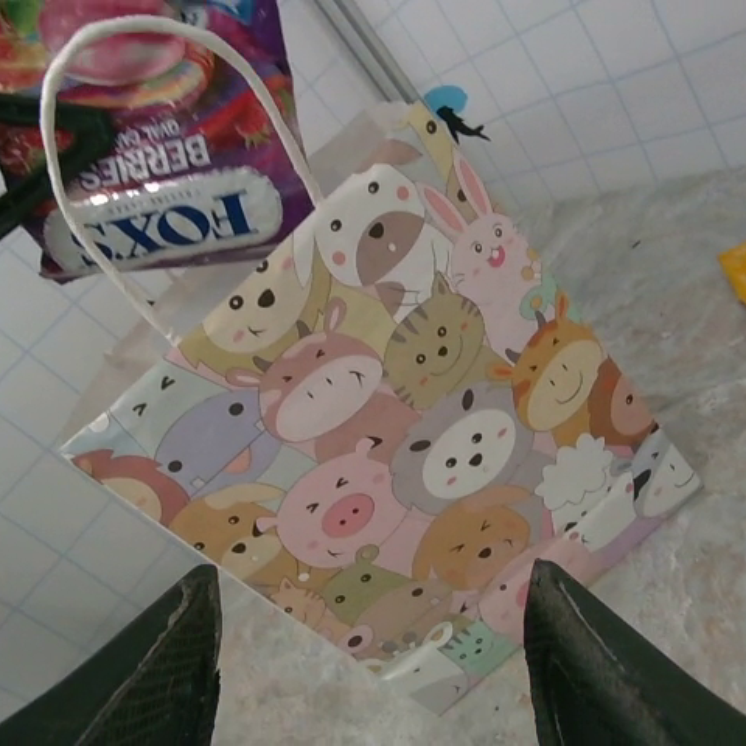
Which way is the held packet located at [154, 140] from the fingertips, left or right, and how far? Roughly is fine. left by 9 centimetres
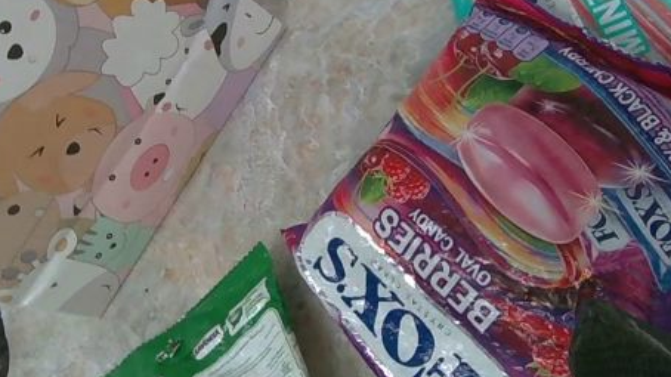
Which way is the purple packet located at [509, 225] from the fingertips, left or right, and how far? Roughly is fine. right by 7 centimetres
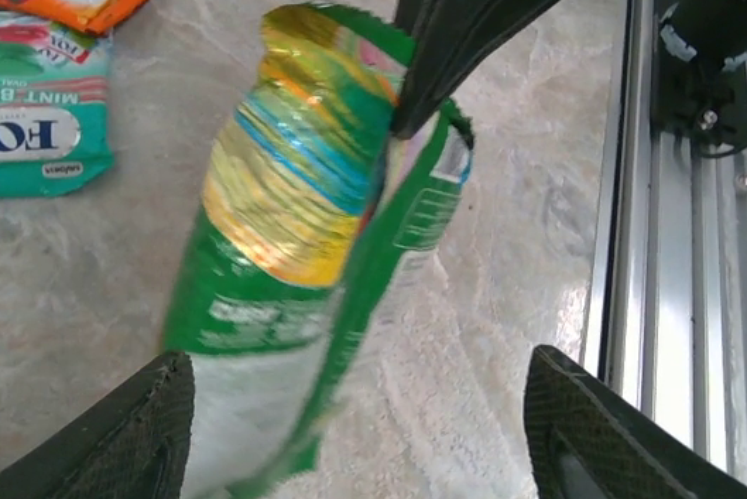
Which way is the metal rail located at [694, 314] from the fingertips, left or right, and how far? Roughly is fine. right by 21 centimetres
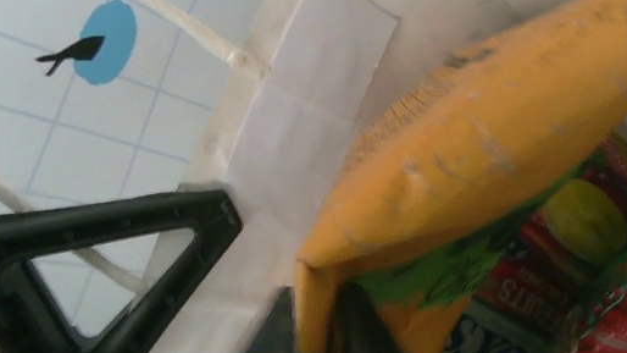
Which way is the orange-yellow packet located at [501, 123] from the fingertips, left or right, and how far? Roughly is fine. right by 3 centimetres
